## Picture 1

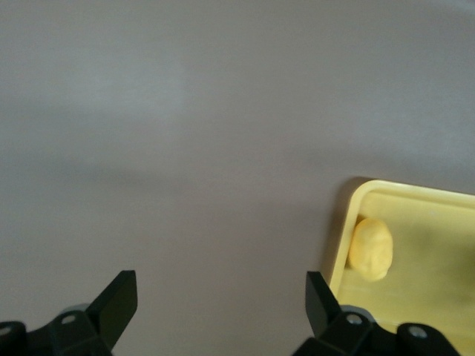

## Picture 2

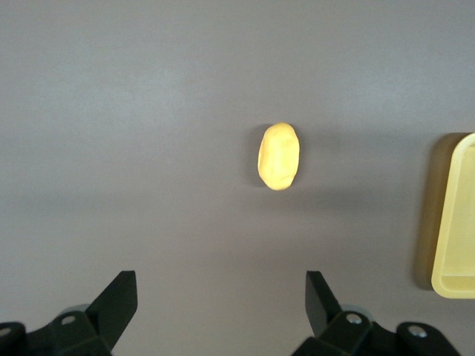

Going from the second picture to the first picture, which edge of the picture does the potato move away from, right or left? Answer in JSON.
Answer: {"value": "left"}
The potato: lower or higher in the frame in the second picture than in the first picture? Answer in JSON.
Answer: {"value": "higher"}
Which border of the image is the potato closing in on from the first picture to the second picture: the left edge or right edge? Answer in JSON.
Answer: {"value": "left edge"}
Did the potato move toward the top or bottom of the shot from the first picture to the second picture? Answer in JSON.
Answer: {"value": "top"}
